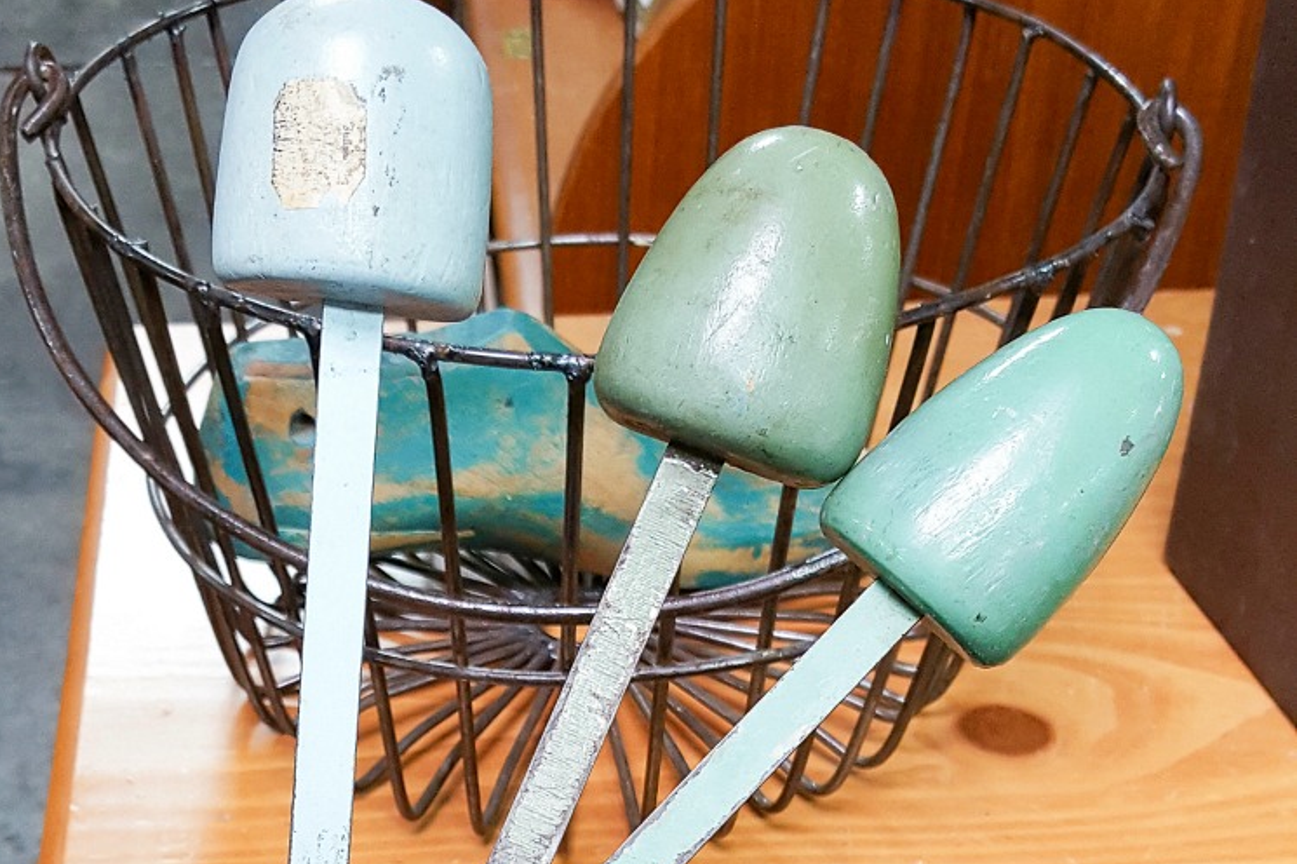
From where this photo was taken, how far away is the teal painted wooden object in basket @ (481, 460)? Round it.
Close to 73 centimetres.
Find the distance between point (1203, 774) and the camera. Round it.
About 75 centimetres.
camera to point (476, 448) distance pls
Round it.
73 centimetres or so.
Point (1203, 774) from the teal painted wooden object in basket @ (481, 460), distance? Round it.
Around 22 centimetres, point to point.
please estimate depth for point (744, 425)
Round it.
55 centimetres or so.
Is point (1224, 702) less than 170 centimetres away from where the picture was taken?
Yes
